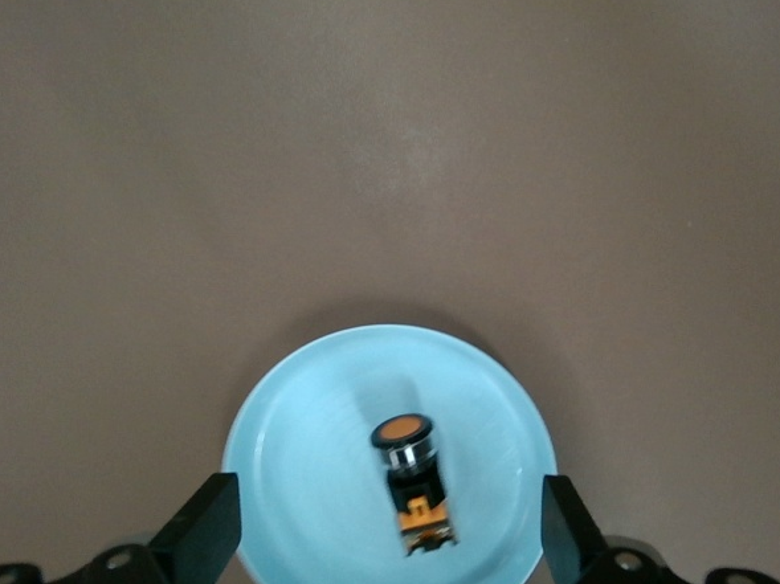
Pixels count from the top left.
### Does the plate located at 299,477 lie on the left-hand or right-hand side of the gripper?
left

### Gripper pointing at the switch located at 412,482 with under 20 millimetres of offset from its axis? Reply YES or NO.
NO

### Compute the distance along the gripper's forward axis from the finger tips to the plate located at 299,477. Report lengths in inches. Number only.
5.2

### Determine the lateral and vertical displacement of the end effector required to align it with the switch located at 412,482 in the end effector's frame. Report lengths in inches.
right by 0.2 / down by 1.4

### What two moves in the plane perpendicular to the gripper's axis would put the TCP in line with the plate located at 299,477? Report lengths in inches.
left by 2.4 / down by 1.9

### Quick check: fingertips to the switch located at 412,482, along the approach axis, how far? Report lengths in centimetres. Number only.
9.7

